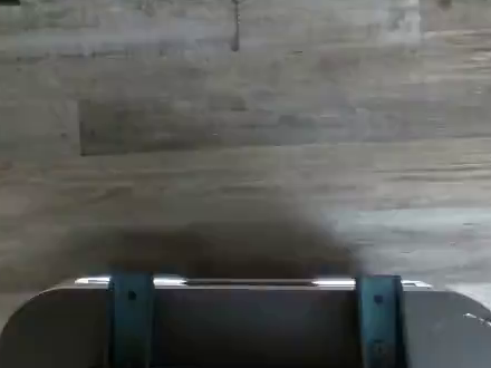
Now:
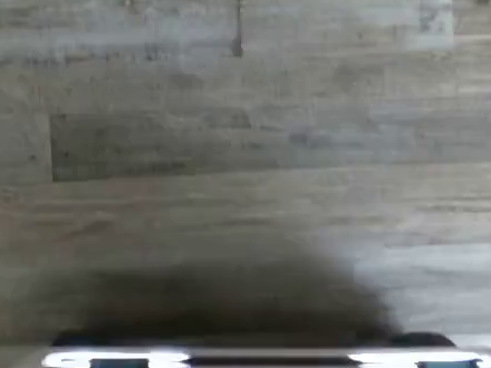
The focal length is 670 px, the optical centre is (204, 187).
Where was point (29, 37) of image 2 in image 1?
[62, 35]
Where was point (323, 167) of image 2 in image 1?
[307, 144]
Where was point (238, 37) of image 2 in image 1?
[235, 35]
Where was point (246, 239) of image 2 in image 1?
[241, 204]
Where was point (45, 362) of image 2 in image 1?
[76, 281]
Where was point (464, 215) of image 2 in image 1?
[427, 184]
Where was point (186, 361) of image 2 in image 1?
[184, 283]
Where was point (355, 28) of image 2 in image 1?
[335, 26]
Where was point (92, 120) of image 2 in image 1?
[113, 105]
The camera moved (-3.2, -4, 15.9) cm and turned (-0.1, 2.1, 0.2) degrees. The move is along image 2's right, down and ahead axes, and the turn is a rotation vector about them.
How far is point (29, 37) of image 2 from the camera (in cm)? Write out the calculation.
Same point in image 1: (62, 35)
Lens distortion: small
Corrected for the turn = (62, 35) rotated by (0.1, -2.1, -0.2) degrees = (36, 33)
Shift in x = 36 − 29 = 7 px, too small to triangulate
Depth by eye ≈ 83.3 cm
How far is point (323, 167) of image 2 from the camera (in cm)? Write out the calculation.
Same point in image 1: (307, 144)
Lens distortion: small
Corrected for the turn = (307, 144) rotated by (0.1, -2.1, -0.2) degrees = (282, 143)
Shift in x = 282 − 323 = -41 px
Pixels from centre = 282 − 204 = 78 px
Depth = (focal length × move right − pixels from centre × move ahead) / shift = (670 × (-3.2) − 78 × 15.9) / (-41) = (-2144 − 1240.2) / (-41) = -3384.2 / (-41) = 82.5 cm
